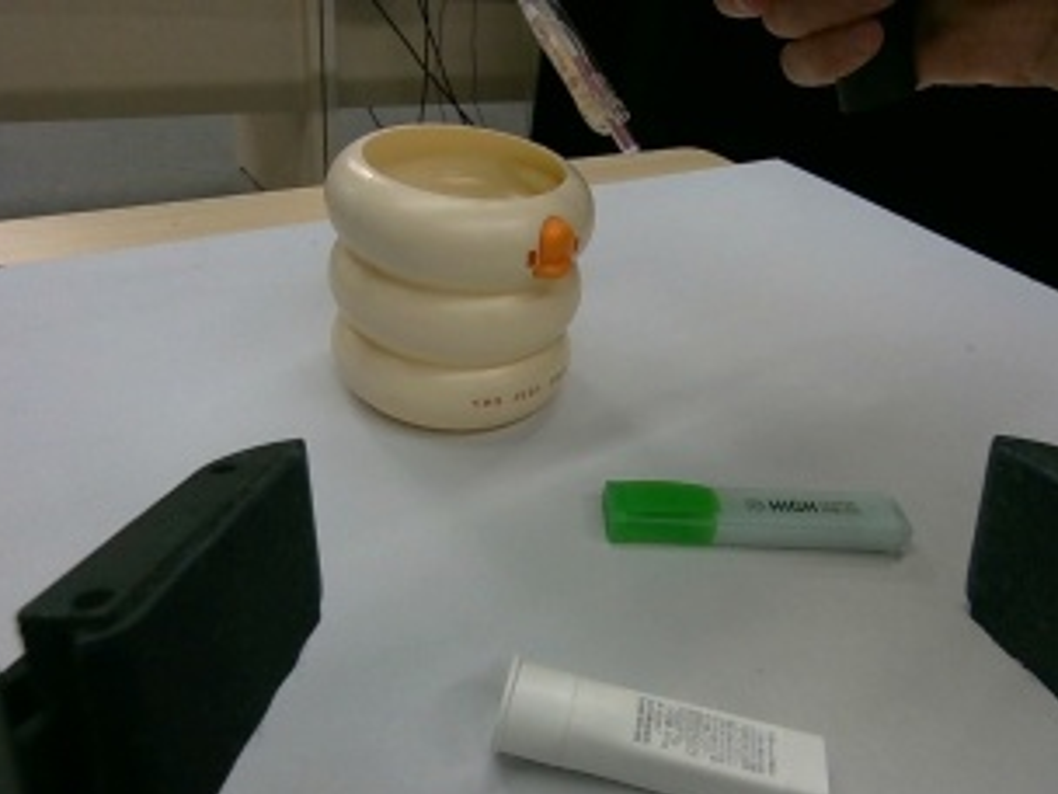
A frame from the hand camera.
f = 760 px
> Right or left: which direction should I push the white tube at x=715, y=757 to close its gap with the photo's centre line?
Left.
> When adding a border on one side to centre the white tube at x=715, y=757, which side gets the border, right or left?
Right.
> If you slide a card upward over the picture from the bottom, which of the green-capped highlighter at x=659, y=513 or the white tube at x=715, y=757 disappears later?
The green-capped highlighter.
